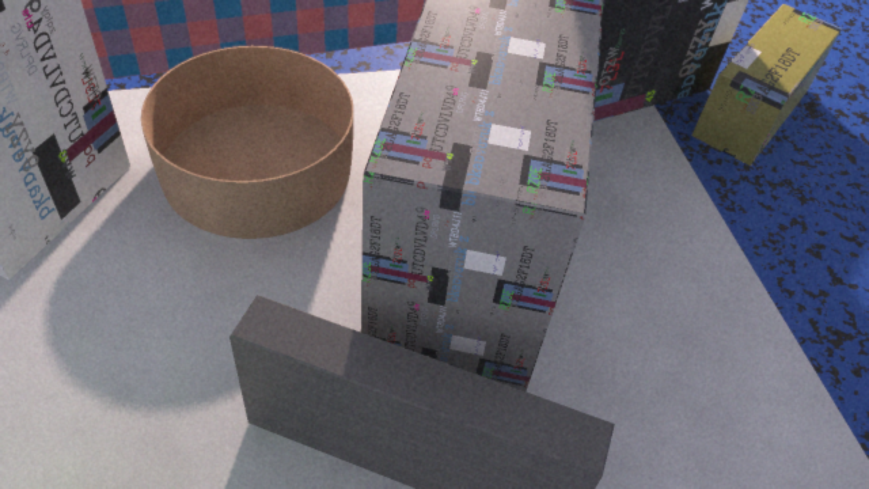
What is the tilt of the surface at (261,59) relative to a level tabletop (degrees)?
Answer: 89 degrees.
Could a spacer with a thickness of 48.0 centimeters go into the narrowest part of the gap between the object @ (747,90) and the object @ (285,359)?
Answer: No.
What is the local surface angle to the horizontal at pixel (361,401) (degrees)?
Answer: 90 degrees.
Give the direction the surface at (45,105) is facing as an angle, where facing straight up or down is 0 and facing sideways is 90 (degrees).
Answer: 90 degrees.
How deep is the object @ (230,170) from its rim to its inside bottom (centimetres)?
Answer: 4.2 centimeters.
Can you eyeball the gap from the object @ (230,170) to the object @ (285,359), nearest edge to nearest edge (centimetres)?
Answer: 9.0 centimeters.
